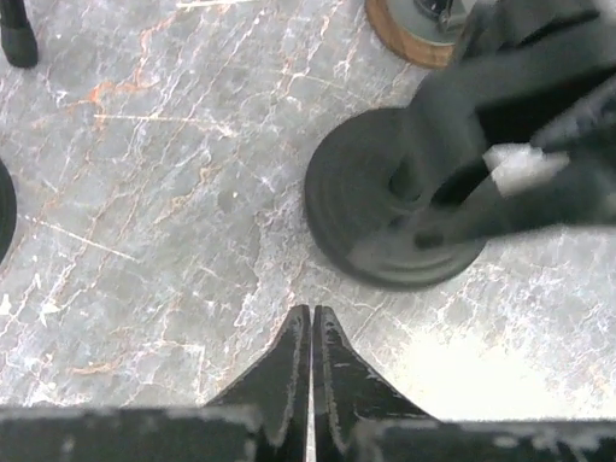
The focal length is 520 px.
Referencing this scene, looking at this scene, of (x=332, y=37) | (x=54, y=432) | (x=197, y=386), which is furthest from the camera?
(x=332, y=37)

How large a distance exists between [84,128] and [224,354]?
0.16m

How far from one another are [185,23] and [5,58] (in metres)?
0.11

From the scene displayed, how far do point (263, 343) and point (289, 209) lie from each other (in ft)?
0.26

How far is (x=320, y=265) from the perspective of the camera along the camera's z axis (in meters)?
0.31

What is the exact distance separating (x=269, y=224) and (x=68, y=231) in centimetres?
11.6

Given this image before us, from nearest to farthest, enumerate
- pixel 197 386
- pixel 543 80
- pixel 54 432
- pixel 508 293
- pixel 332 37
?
1. pixel 54 432
2. pixel 543 80
3. pixel 197 386
4. pixel 508 293
5. pixel 332 37

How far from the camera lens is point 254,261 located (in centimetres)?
30.6

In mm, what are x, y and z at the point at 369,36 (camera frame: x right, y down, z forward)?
(40, -125, 341)

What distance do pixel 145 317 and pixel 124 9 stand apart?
7.64 inches

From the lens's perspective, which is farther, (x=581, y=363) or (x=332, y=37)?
(x=332, y=37)

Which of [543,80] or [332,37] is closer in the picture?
[543,80]

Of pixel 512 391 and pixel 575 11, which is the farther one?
pixel 512 391

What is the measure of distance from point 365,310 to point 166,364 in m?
0.12

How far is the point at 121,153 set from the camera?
315mm

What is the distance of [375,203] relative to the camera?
30.5 centimetres

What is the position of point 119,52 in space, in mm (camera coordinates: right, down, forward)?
(-116, -110, 328)

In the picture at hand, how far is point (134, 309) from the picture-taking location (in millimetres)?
296

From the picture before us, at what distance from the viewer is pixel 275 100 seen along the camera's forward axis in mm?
328

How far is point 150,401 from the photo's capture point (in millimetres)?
286

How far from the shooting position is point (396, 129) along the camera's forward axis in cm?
31.5

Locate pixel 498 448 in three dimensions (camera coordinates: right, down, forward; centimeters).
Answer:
(1.2, 1.4, 3.3)

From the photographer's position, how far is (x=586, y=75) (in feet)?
0.41
